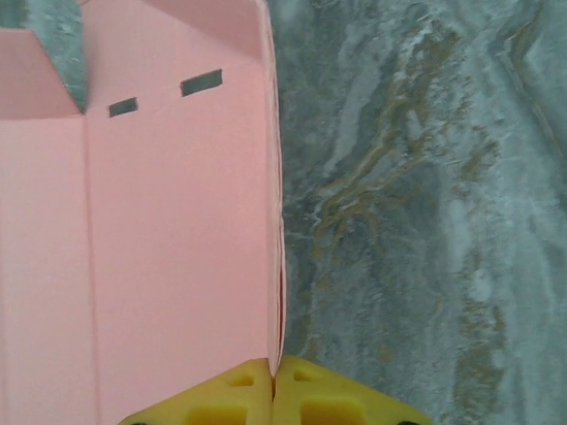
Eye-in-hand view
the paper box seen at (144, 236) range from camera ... 15 cm
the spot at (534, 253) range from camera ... 23 cm
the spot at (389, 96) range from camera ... 22 cm
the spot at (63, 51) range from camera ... 20 cm
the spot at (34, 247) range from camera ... 17 cm
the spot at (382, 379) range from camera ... 20 cm
